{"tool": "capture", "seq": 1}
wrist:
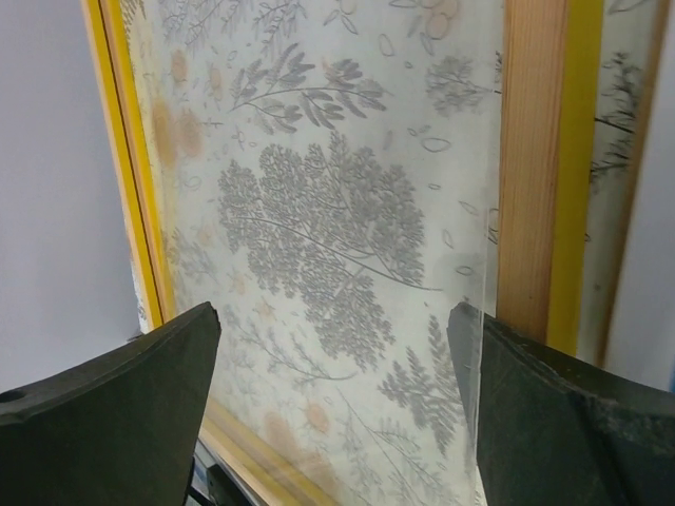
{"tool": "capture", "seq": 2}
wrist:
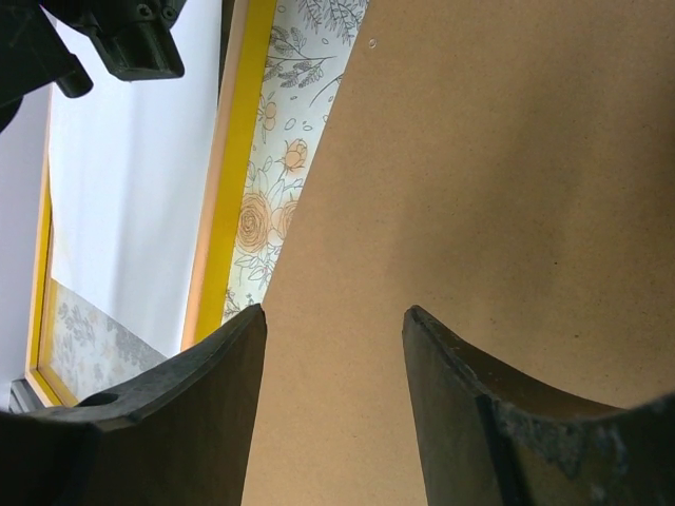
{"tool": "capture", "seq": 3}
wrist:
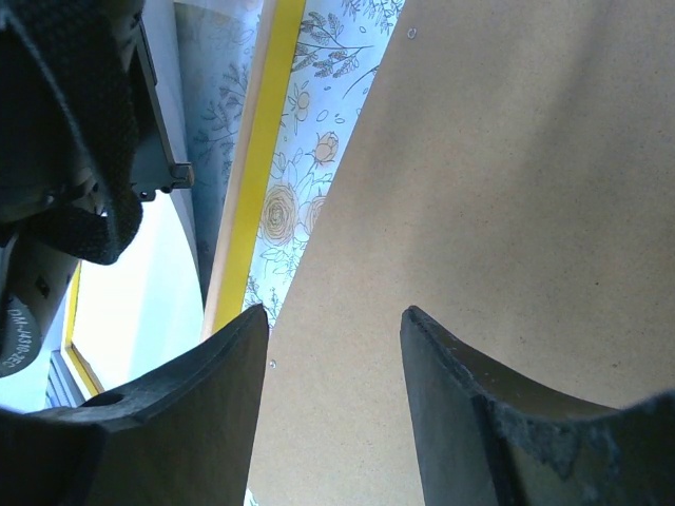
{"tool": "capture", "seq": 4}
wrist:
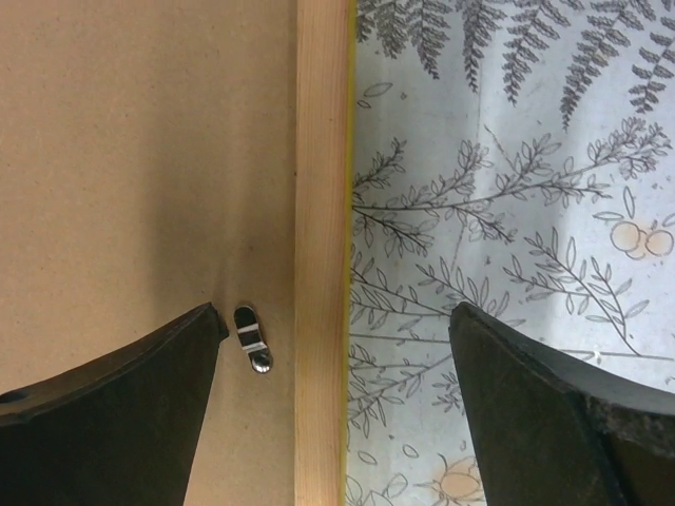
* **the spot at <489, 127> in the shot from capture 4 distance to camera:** 14.5 cm
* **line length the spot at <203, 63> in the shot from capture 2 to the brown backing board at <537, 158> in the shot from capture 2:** 25.5 cm
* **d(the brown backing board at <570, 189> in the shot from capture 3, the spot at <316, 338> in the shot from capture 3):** 15.2 cm
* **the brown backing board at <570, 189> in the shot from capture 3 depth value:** 16.5 cm
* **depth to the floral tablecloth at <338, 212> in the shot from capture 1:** 19.6 cm
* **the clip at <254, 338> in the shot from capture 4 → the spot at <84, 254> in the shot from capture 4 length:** 7.0 cm
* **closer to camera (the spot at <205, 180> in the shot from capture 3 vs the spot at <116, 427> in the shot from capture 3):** the spot at <116, 427> in the shot from capture 3
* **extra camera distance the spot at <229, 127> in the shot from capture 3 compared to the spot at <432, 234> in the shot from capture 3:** 12.6 cm
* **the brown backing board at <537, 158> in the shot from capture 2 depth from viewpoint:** 17.9 cm
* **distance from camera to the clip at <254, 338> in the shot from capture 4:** 15.9 cm
